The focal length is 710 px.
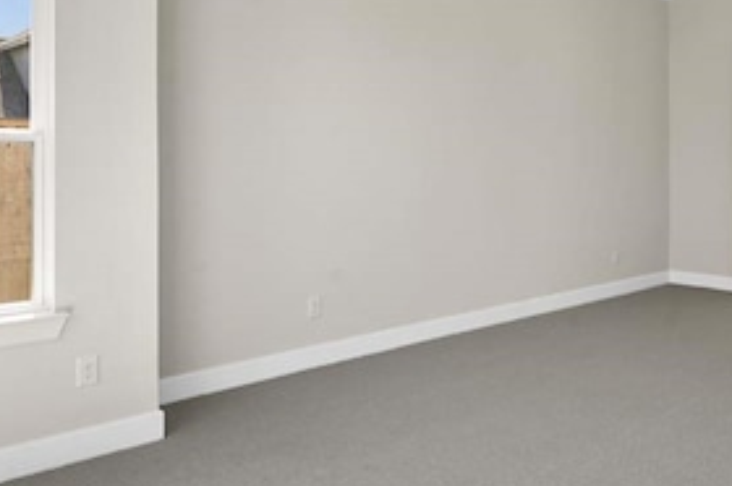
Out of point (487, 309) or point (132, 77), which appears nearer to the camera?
point (132, 77)

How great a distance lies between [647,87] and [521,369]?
3.59 m

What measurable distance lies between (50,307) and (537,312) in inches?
142

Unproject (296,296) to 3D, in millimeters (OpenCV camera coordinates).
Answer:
(-357, 294, 4309)

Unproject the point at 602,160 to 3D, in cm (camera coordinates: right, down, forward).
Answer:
(214, -74, 600)

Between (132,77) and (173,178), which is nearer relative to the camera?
(132,77)

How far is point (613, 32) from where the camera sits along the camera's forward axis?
5982 millimetres

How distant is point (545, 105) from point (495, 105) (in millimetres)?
600

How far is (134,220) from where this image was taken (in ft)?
10.8

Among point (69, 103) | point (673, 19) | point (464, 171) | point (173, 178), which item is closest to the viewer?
point (69, 103)

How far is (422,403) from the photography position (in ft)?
12.1

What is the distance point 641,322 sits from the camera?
5.17 meters

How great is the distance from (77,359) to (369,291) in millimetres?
1866

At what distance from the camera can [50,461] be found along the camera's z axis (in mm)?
3155

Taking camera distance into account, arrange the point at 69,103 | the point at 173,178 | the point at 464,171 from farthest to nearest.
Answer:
the point at 464,171
the point at 173,178
the point at 69,103

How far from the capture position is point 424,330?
4.91m

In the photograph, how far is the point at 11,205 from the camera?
3091mm

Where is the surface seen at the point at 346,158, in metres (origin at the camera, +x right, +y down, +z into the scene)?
(-0.08, -0.54, 4.42)

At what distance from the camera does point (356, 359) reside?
179 inches

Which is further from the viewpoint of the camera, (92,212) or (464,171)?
(464,171)

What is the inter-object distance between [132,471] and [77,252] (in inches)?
35.5

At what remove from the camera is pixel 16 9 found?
3049mm

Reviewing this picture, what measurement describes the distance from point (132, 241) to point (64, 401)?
68cm
